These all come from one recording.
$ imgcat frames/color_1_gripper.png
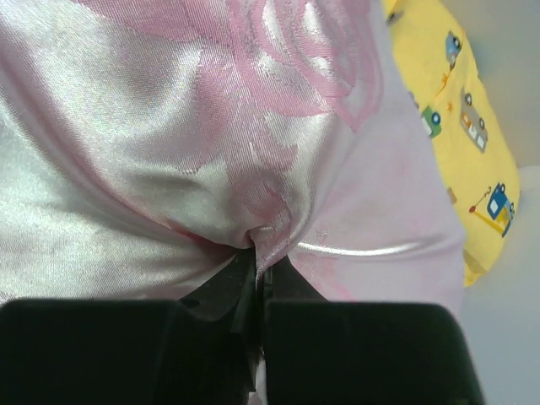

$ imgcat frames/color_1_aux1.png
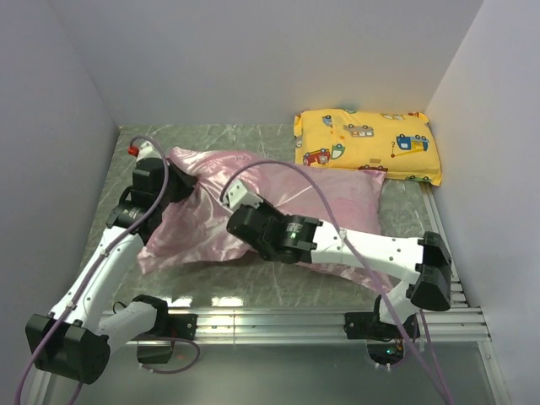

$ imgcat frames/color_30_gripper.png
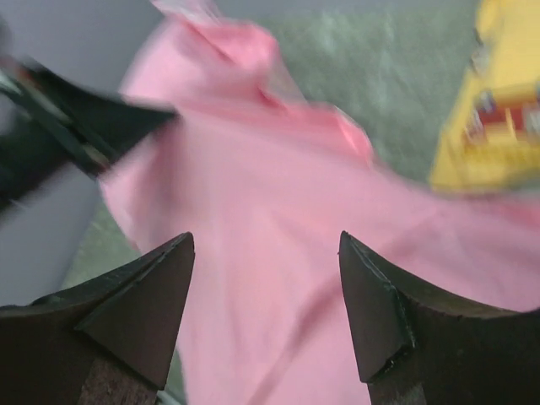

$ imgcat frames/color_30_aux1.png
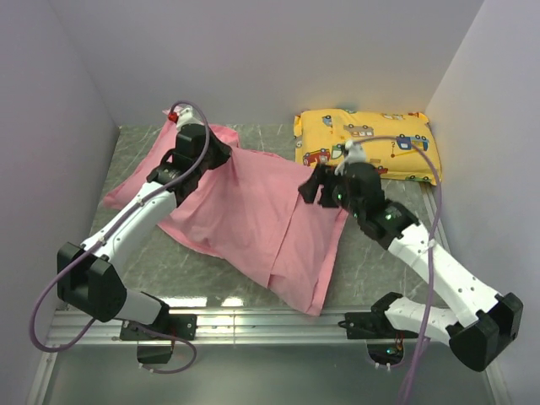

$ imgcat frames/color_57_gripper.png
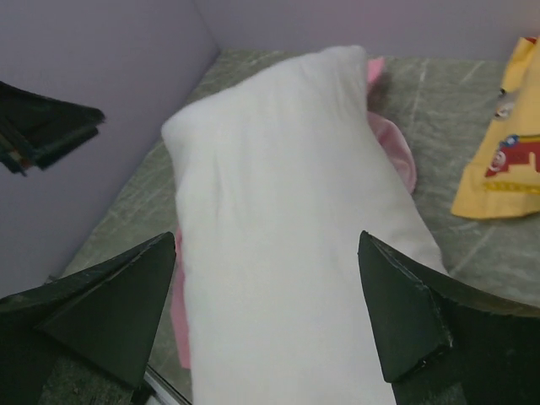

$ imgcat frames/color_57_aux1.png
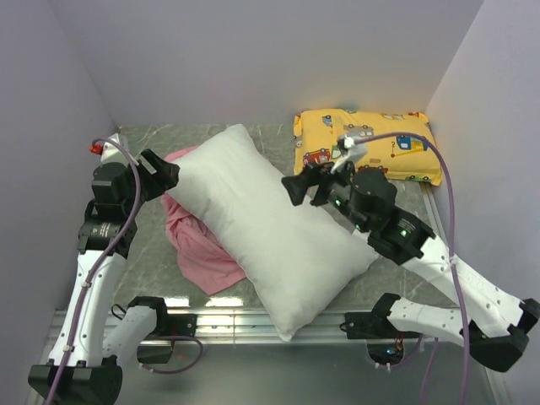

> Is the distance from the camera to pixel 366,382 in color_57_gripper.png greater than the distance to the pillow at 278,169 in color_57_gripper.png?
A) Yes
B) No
B
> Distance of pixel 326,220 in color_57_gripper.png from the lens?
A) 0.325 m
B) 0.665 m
A
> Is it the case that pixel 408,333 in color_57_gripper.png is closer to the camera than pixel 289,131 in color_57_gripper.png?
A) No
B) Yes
B
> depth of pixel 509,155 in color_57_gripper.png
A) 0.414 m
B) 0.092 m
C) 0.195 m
A
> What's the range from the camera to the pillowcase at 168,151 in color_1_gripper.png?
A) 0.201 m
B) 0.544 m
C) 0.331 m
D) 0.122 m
D
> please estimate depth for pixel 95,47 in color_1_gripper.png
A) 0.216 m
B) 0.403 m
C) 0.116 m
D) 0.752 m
C
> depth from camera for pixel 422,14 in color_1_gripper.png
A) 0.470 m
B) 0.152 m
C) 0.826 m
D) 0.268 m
A
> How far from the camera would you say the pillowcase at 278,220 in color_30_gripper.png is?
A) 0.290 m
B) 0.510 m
A
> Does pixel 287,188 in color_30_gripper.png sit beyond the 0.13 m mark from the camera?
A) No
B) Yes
B
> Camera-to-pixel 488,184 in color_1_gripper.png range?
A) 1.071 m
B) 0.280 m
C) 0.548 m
C
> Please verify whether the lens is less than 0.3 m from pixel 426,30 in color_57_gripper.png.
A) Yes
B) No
B
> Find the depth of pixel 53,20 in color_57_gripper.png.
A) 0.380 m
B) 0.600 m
B
